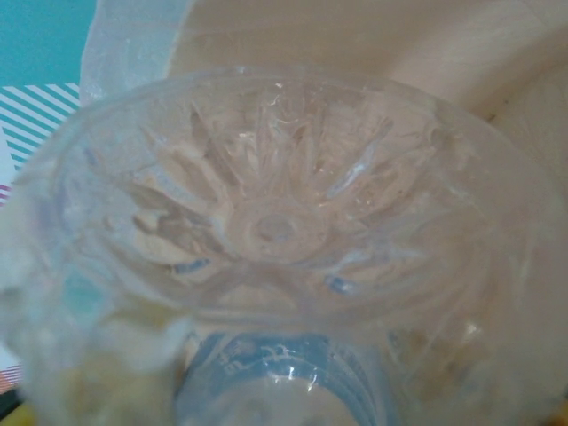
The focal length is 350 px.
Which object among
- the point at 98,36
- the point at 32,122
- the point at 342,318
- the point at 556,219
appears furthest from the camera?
the point at 32,122

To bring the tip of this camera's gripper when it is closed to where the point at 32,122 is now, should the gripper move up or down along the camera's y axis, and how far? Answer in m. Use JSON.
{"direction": "up", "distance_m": 0.104}

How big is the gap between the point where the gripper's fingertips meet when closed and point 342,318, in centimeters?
7.8

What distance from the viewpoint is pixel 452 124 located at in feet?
0.646

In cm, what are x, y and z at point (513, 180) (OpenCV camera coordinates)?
(14.3, -2.1, 21.2)

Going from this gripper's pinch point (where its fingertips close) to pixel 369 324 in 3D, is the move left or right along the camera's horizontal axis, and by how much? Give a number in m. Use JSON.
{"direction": "right", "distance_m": 0.042}

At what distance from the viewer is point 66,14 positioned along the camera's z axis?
22.1 cm

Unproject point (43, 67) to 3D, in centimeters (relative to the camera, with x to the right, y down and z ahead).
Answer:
(-16.2, -10.0, 23.6)

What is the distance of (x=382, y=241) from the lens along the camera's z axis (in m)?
0.190

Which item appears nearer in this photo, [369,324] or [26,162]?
[369,324]

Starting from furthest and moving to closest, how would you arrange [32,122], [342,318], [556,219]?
[32,122]
[556,219]
[342,318]

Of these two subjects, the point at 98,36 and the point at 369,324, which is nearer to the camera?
the point at 369,324

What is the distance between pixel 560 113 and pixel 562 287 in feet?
0.494

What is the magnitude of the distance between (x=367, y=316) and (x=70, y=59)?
0.257m

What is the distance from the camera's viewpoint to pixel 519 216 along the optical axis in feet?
0.691

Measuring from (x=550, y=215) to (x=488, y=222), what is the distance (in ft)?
0.111

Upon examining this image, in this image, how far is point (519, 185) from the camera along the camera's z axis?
0.692 ft

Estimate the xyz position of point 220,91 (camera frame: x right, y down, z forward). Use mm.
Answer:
(-30, -62, 175)

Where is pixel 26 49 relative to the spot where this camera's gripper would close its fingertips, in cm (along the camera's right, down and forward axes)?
(-16.5, -14.1, 13.0)

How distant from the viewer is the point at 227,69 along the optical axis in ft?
0.581

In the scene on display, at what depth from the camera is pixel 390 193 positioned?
19.2 cm

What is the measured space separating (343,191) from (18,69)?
0.744ft

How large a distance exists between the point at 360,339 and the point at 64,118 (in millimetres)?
268

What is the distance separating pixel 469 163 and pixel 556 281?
0.083 metres

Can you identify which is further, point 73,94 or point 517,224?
point 73,94

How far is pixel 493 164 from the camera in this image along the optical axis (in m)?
0.212

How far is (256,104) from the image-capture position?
0.173m
